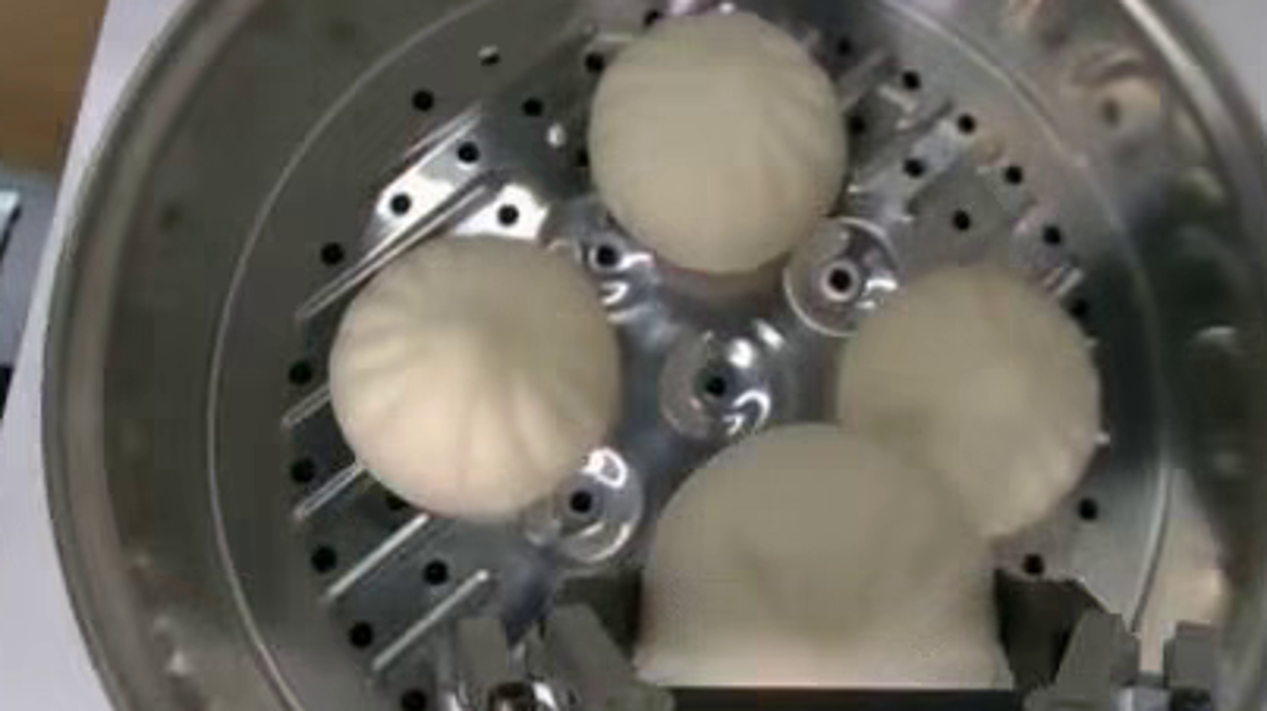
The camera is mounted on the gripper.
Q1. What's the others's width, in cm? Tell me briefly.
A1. Close to 7.2 centimetres.

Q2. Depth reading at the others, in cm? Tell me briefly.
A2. The others sits about 27.6 centimetres away.

